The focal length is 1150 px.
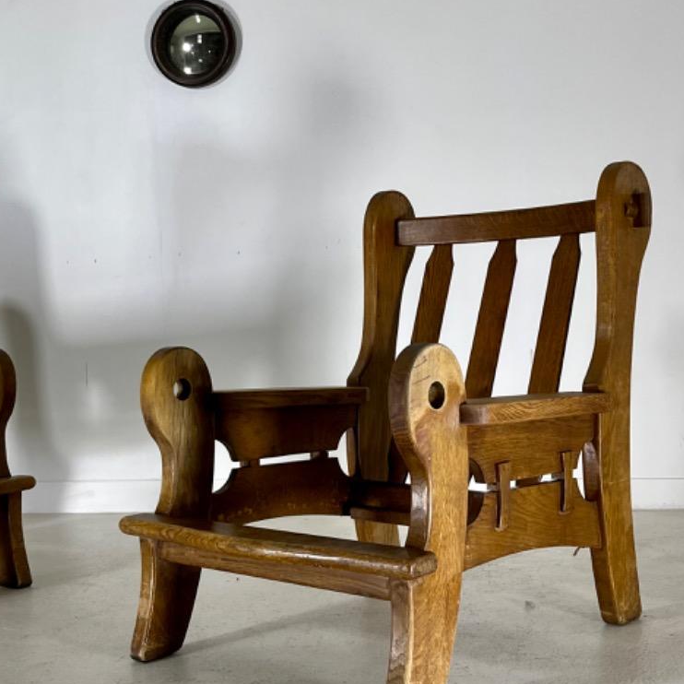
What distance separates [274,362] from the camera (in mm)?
3850

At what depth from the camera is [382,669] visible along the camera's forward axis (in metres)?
2.08

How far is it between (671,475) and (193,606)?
76.8 inches

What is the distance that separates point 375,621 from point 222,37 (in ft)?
7.00

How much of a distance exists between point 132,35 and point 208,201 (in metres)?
0.62

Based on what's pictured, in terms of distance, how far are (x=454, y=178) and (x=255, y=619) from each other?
5.87 ft

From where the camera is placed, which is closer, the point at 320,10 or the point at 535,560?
the point at 535,560

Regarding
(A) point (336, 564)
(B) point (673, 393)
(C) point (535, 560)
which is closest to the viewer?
(A) point (336, 564)

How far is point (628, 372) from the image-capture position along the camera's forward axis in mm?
2318

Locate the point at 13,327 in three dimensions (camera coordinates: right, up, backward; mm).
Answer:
(-1134, 50, -3936)

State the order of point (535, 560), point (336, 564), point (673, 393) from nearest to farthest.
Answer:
point (336, 564), point (535, 560), point (673, 393)

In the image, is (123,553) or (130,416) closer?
(123,553)

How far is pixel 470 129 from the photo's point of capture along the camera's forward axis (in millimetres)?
3721

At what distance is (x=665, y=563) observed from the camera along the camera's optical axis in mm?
2923

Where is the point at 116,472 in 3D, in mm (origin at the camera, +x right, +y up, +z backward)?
(-769, -445, -3910)

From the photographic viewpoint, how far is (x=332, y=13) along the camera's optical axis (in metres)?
3.76

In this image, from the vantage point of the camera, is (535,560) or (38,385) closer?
(535,560)

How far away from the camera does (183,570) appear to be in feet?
7.16

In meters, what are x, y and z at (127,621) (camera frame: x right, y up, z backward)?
(-0.46, -0.60, -2.46)

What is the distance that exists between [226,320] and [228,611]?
147 centimetres

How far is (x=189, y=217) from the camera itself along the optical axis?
3.85m

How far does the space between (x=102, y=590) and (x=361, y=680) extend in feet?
3.11

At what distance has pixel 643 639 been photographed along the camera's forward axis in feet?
7.34
